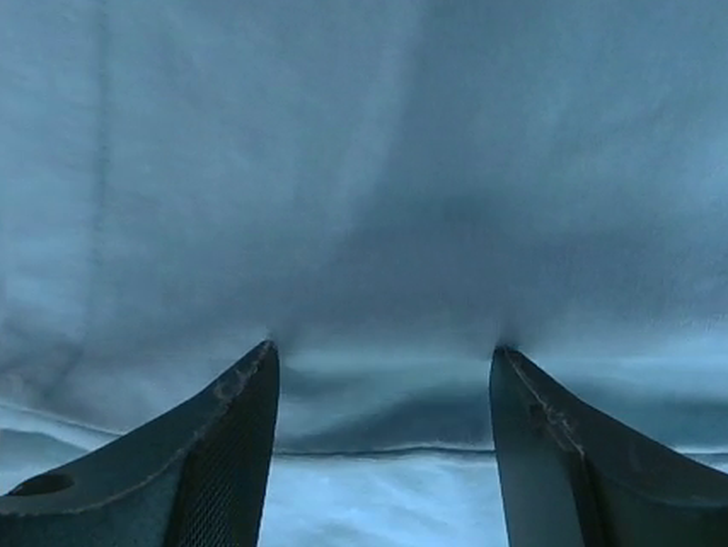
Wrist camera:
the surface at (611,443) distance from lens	3.5 in
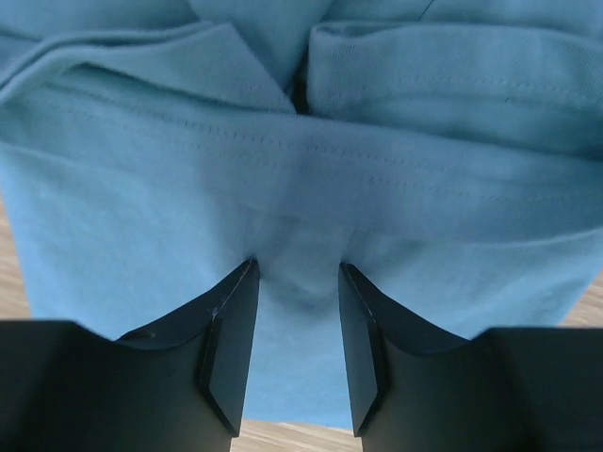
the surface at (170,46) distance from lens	4.4 in
